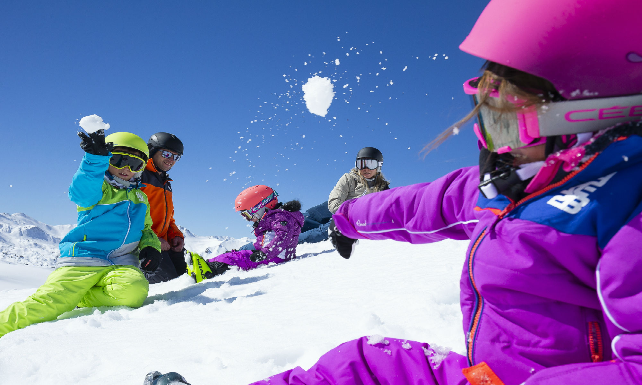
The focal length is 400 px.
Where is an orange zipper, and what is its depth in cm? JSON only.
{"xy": [475, 245], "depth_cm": 68.8}
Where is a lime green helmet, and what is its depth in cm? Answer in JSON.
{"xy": [128, 141], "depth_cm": 181.2}
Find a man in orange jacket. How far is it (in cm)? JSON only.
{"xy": [163, 205], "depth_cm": 238.7}
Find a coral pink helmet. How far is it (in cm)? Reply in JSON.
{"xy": [256, 198], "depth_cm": 265.0}
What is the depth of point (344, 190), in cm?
318.5
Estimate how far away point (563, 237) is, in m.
0.585
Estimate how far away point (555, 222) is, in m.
0.597
